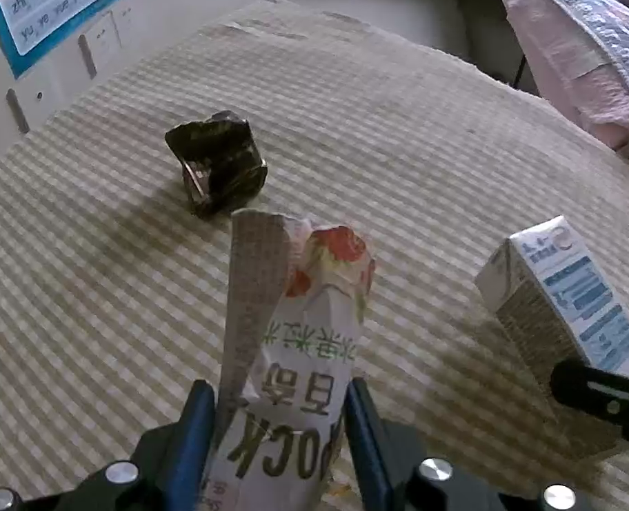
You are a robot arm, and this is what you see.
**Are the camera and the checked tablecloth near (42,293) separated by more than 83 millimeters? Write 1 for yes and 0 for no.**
1

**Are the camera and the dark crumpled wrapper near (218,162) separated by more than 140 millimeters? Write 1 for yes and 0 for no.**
1

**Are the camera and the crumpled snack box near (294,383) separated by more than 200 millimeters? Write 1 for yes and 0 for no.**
0

